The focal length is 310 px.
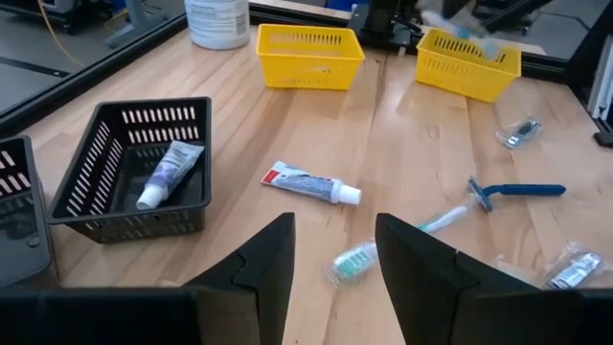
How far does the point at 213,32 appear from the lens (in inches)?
20.55

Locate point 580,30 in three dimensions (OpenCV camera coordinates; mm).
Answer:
(3129, -1673, 3539)

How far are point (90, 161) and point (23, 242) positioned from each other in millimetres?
84

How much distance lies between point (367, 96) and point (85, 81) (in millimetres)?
400

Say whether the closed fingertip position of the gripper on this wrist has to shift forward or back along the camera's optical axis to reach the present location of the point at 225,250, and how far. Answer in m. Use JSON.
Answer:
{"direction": "forward", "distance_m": 0.158}

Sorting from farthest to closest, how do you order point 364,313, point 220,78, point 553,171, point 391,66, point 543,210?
point 391,66 > point 220,78 > point 553,171 > point 543,210 > point 364,313

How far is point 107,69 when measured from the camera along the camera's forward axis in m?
0.45

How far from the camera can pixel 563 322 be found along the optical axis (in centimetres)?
3.7

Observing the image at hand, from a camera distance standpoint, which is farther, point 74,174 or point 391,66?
point 391,66

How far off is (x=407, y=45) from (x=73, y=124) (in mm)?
549

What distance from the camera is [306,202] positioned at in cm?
31.4

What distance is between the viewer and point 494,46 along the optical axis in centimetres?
43.2

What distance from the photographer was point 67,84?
1.307 feet

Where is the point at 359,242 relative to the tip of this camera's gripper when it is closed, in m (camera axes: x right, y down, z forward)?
(0.036, 0.043, 0.176)

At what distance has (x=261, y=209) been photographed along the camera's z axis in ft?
0.99

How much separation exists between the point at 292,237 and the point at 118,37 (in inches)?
123.18

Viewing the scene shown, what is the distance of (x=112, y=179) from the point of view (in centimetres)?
30.3

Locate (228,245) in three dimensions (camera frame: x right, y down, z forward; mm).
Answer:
(-71, 61, 271)

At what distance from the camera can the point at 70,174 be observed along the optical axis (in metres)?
0.24

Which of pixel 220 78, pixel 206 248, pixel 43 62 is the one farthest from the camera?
pixel 43 62

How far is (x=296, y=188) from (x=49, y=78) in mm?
2554

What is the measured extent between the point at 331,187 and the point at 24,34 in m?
3.36

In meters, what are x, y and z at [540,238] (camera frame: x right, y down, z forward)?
(0.232, 0.063, 0.307)

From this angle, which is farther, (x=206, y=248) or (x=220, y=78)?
(x=220, y=78)

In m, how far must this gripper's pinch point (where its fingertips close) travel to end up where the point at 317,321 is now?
0.15

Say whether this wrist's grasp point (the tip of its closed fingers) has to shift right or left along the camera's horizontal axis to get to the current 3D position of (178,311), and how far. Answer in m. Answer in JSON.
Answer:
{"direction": "left", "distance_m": 0.025}

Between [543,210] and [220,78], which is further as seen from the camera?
[220,78]
